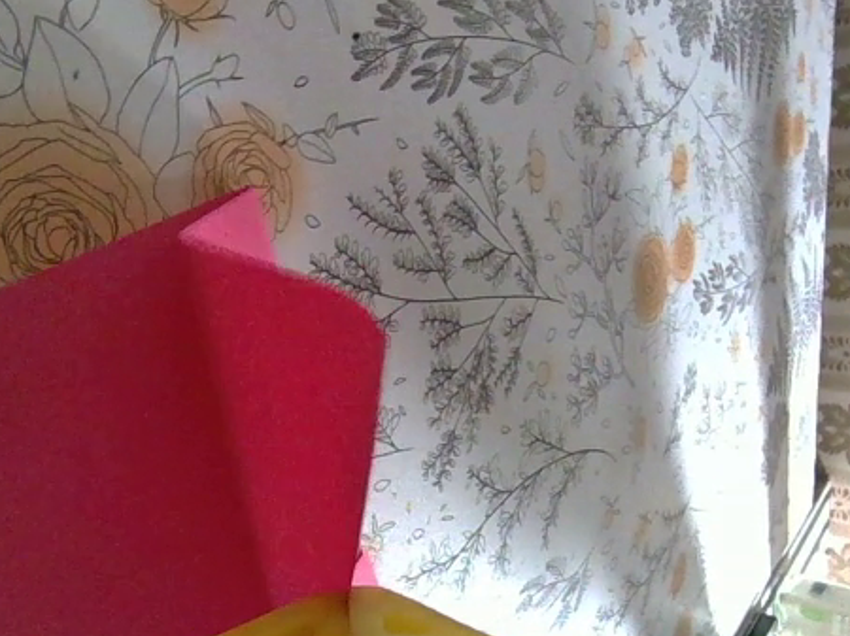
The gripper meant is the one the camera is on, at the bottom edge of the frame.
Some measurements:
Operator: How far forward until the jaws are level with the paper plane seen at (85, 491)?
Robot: About 1.3 inches
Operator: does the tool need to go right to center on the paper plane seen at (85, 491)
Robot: No
